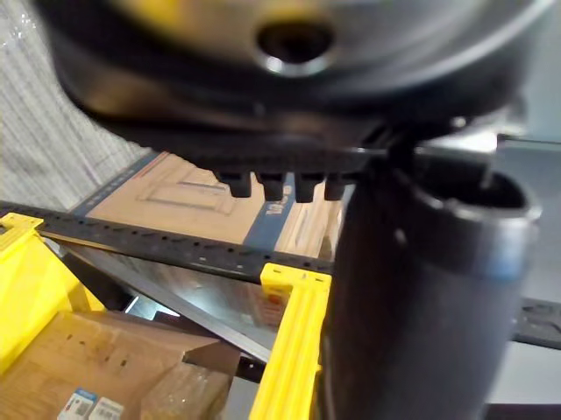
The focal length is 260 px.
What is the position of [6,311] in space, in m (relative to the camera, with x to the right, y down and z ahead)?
(-0.517, 0.151, 0.463)

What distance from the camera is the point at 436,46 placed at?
0.040m

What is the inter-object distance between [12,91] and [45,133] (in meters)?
0.113

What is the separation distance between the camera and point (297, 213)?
2.013 feet

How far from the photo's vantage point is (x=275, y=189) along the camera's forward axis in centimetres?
11.7

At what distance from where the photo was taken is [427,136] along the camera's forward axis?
5.1 centimetres

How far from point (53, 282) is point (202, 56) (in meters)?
0.697

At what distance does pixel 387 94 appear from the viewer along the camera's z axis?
45 millimetres

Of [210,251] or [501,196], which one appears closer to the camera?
[501,196]

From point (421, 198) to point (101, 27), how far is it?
0.194ft

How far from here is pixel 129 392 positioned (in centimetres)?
43.9

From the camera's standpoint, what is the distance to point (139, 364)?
1.538 ft

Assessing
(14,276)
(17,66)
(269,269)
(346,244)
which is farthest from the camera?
(17,66)

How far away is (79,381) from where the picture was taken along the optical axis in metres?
0.464

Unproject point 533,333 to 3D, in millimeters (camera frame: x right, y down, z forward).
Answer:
(268, 118, 289)

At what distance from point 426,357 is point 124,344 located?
59.8 cm

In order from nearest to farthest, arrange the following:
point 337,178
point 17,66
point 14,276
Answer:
point 337,178
point 14,276
point 17,66

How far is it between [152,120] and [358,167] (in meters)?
0.046

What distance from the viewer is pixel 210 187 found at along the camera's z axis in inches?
29.46

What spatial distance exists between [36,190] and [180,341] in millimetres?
594

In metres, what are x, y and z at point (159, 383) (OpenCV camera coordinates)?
(-0.219, 0.260, 0.437)

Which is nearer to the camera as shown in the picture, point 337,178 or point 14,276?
point 337,178

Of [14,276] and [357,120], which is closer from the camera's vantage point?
[357,120]
